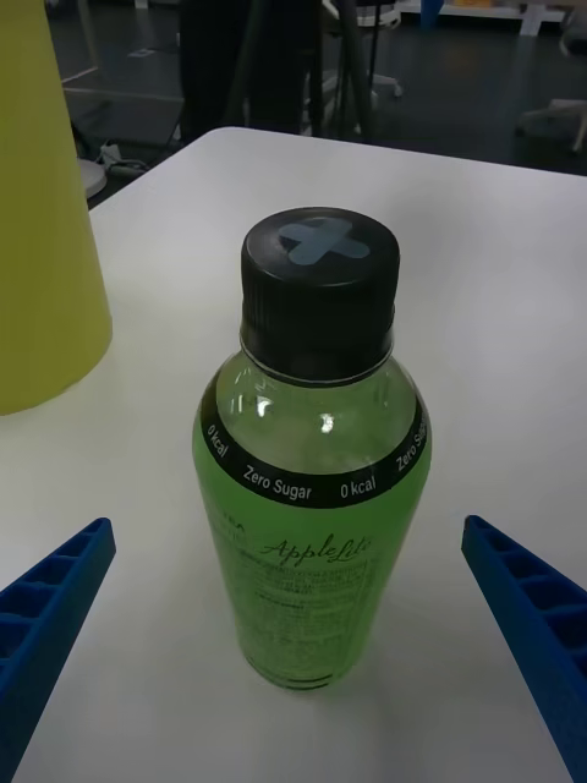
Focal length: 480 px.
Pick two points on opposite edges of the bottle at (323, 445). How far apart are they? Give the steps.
Physical span ~ 5.7 cm
Edges: (195, 467), (428, 427)
Span in the image = sqrt((428 - 195)**2 + (467 - 427)**2) = 236 px
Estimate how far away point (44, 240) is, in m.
0.28
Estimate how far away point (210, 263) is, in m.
0.47
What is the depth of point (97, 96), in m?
3.20
